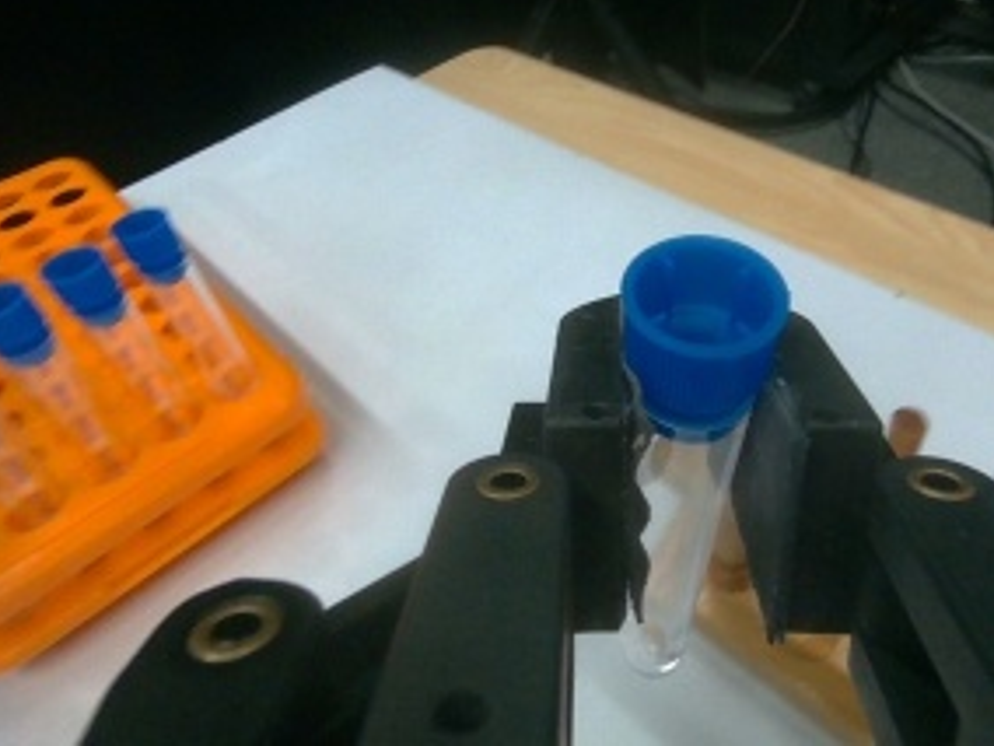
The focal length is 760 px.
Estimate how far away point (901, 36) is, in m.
1.715
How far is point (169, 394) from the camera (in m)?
0.244
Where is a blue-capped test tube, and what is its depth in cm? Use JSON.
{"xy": [145, 229], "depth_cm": 21.8}
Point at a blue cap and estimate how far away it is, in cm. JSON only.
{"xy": [705, 299], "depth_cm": 7.6}
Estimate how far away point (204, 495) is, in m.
0.259
